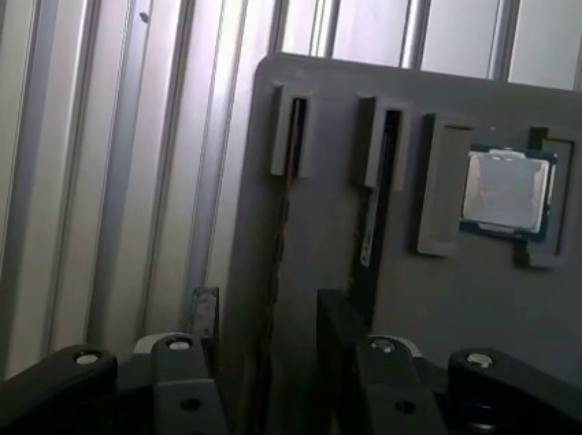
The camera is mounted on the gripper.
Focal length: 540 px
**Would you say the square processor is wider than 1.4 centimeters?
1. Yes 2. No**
1.

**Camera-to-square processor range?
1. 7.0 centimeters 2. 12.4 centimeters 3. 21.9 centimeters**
3.

